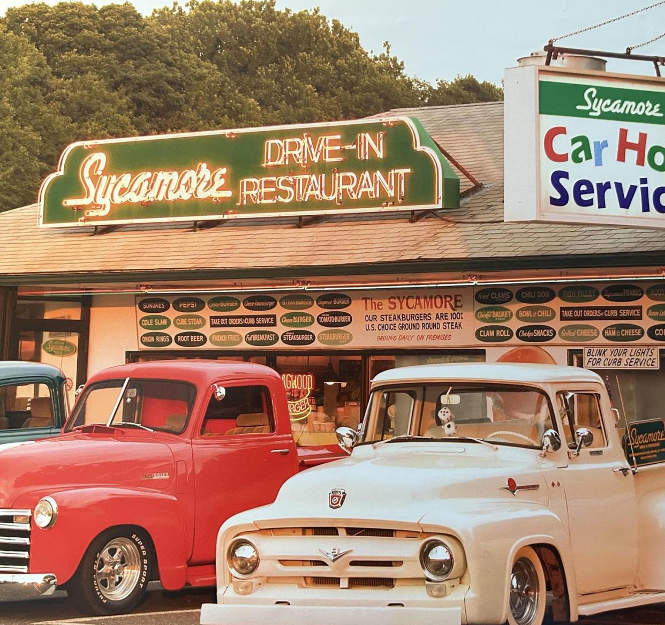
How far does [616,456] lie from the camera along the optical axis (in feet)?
26.7

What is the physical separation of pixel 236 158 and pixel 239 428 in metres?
8.61

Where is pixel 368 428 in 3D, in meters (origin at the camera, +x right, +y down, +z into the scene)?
(0.27, 0.87, 8.30)

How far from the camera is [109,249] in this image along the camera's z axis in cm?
1822

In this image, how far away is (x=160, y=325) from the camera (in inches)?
741

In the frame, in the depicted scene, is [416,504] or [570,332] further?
[570,332]

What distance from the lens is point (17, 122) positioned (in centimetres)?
3994

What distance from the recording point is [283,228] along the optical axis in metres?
17.8

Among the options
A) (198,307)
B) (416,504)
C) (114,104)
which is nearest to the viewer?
(416,504)

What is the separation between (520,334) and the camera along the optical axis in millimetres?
16047

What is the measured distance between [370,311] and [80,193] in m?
5.73

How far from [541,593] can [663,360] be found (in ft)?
30.2

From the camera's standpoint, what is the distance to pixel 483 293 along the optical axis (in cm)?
1631

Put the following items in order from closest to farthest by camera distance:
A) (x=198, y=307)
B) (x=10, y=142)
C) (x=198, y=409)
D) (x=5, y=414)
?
(x=198, y=409) → (x=5, y=414) → (x=198, y=307) → (x=10, y=142)

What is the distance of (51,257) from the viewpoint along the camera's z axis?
18.2m

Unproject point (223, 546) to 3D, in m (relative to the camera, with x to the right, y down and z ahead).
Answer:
(-0.67, 1.44, 6.85)

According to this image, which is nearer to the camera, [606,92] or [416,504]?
[416,504]

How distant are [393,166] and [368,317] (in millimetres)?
2354

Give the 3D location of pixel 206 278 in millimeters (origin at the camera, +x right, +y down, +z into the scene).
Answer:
(-1888, -513, 16578)

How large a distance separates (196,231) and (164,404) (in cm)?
867

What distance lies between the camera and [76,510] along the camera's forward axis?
28.6ft

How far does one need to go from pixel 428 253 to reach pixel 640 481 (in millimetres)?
7199
